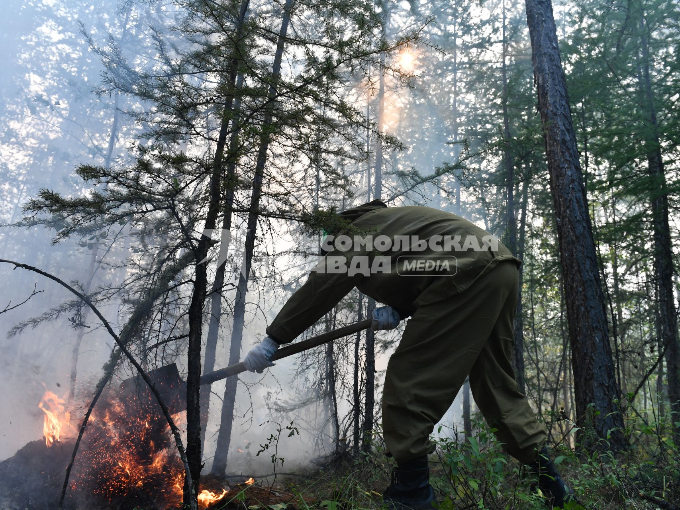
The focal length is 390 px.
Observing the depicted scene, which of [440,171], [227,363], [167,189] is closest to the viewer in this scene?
[167,189]

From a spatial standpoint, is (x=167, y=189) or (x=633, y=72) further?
(x=633, y=72)

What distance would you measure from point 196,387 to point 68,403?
8.11 m

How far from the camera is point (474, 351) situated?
7.29 ft

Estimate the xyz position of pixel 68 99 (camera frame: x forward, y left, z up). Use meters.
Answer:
(18.33, 12.76, 7.33)

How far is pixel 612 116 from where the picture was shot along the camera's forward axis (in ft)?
25.4

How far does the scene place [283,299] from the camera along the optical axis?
10106 millimetres

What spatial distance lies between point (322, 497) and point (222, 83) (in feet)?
11.3

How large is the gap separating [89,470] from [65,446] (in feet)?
3.89

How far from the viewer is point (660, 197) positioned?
23.7 ft

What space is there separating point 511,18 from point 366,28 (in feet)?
34.7

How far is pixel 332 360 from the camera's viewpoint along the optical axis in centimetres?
722

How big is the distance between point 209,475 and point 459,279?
5.39 m

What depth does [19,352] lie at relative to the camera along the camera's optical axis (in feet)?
51.4

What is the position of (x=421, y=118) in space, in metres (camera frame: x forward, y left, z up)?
(12.85, -2.73, 4.54)

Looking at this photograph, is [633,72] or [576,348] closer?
[576,348]

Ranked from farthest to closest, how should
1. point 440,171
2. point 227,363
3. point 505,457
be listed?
point 227,363 → point 440,171 → point 505,457

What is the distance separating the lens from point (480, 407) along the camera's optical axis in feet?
7.80

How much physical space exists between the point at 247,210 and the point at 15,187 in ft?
75.9

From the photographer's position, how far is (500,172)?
925 centimetres

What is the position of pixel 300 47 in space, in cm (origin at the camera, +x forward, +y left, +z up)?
(354, 36, 190)

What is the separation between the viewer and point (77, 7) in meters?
16.9

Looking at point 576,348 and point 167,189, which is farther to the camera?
point 576,348
